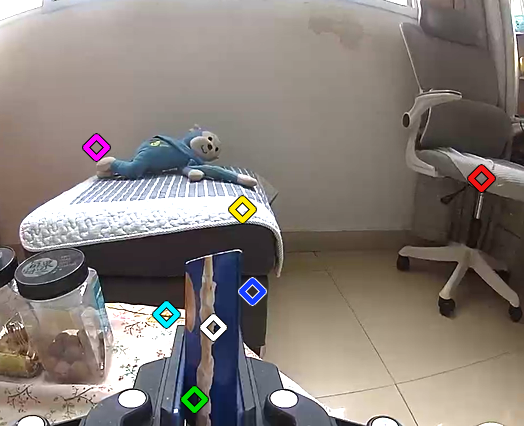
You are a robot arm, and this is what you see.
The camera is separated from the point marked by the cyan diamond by 47.5 cm.
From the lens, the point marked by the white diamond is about 7.9 cm away.
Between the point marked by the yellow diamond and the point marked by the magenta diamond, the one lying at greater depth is the point marked by the magenta diamond.
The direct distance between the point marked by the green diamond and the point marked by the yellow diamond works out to 55.9 cm.
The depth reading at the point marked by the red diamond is 78.0 cm.
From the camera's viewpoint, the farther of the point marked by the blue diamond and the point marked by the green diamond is the point marked by the blue diamond.
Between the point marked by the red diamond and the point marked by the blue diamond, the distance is 71.3 cm.
